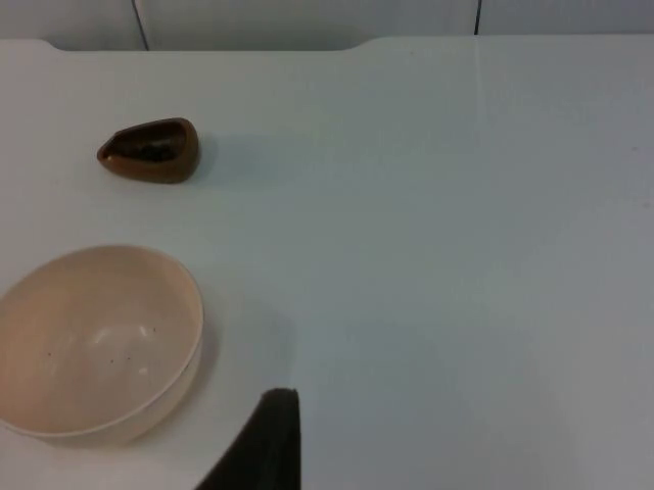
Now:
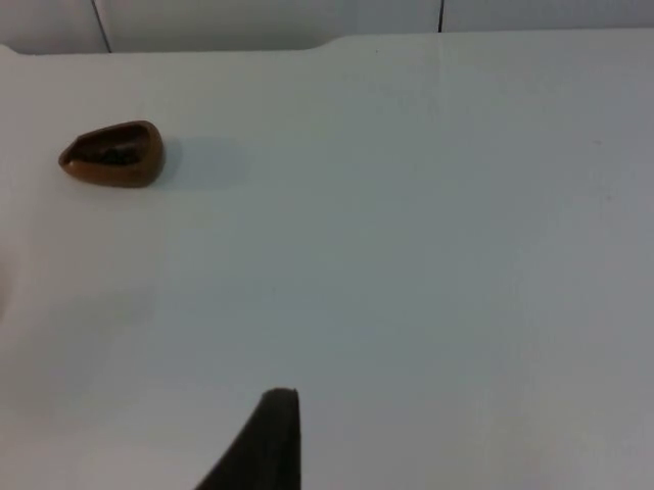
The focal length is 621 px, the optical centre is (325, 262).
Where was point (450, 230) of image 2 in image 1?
[483, 233]
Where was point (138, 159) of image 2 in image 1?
[174, 156]
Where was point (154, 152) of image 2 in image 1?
[190, 149]
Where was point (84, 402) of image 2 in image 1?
[118, 393]
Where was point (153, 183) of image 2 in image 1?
[188, 179]
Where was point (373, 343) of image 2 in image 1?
[404, 345]
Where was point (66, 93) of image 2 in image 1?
[105, 89]
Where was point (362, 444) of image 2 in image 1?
[391, 446]
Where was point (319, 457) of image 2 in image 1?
[348, 457]
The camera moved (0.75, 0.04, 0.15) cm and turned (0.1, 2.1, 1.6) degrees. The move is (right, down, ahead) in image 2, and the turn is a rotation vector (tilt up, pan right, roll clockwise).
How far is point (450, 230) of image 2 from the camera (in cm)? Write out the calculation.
Match in image 1: (483, 233)
Lens distortion: small
With the camera's turn undone = (483, 233) rotated by (-0.1, -2.1, -1.6) degrees = (458, 230)
Parallax in x = 458 - 450 = 8 px, too small to triangulate
Depth: about 52.6 cm
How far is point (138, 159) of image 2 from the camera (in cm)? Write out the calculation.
Match in image 1: (174, 156)
Lens distortion: small
With the camera's turn undone = (174, 156) rotated by (-0.1, -2.1, -1.6) degrees = (147, 161)
Parallax in x = 147 - 138 = 9 px, too small to triangulate
Depth: about 58.7 cm
